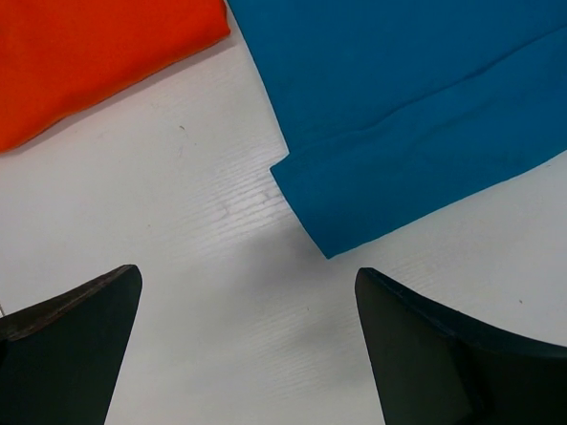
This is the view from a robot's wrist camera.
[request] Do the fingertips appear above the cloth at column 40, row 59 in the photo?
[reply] no
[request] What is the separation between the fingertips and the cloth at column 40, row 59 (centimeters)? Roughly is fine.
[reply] 22
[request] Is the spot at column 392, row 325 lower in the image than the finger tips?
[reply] yes
